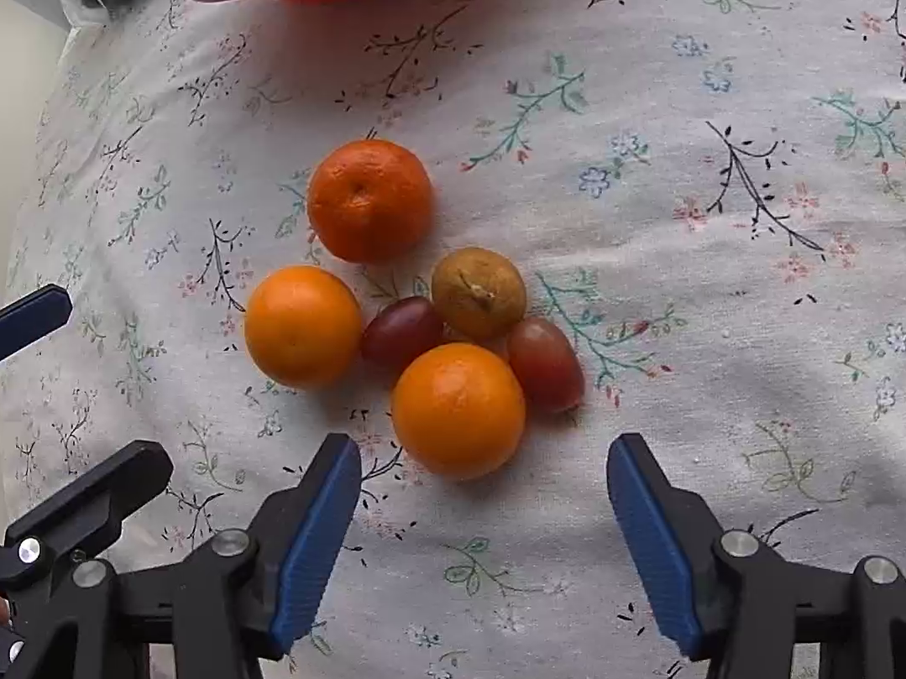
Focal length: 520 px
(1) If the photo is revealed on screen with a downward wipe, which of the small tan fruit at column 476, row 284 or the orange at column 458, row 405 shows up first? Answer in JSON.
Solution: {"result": "the small tan fruit"}
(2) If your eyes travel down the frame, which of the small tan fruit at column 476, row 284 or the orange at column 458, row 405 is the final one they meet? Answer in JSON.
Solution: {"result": "the orange"}
